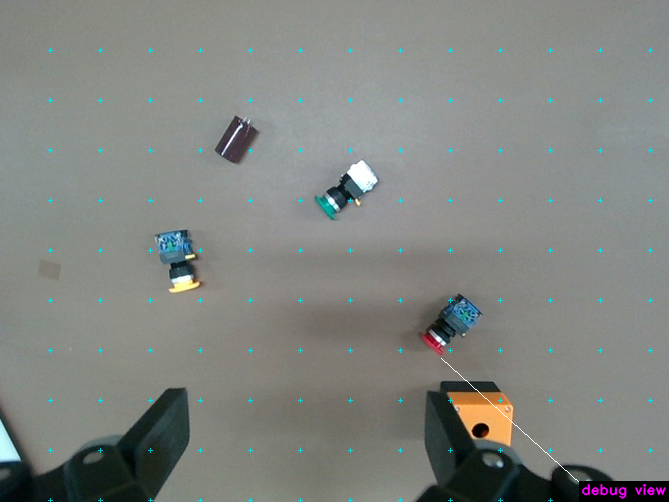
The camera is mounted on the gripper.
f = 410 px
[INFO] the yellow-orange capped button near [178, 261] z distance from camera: 20.4 inches
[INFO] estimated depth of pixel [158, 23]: 19.6 inches
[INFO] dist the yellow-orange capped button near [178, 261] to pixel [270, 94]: 9.5 inches
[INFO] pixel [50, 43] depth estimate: 19.9 inches
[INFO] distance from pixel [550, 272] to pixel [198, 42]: 21.3 inches
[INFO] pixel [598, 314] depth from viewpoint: 21.3 inches
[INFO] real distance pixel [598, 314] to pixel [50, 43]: 31.3 inches
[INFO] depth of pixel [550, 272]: 21.0 inches
